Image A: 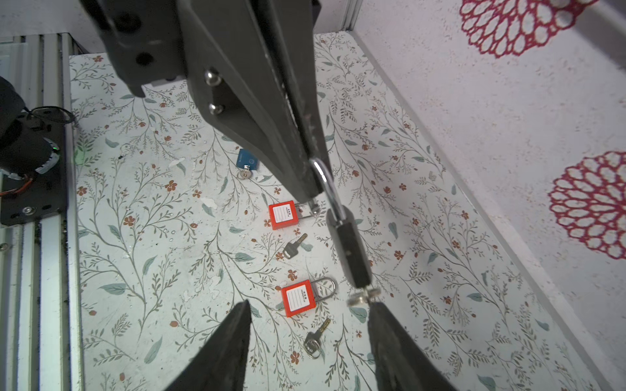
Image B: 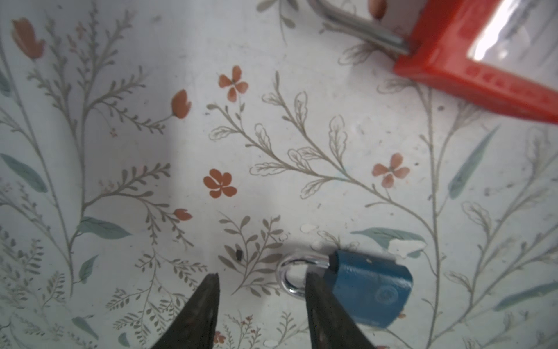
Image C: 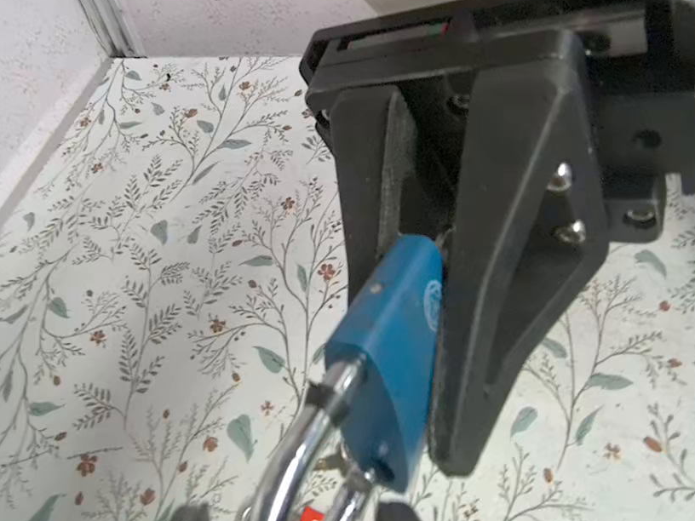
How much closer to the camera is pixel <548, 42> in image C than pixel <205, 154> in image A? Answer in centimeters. 29.3 cm
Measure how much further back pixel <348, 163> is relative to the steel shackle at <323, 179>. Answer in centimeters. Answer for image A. 38.5 cm
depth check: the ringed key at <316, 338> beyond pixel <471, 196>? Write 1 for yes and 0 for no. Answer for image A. 0
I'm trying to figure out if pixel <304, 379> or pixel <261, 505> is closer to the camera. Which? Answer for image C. pixel <261, 505>
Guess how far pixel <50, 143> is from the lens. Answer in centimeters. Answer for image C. 68.1 cm
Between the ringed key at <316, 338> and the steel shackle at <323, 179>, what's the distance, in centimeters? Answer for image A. 31.9 cm
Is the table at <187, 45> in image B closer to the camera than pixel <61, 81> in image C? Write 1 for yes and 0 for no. 1
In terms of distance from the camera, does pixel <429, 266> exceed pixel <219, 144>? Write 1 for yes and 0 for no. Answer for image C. 0
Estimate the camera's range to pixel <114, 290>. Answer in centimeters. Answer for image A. 30.8 cm
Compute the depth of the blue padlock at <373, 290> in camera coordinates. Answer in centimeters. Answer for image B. 9.3 cm
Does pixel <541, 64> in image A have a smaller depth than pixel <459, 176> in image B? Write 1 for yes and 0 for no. 0
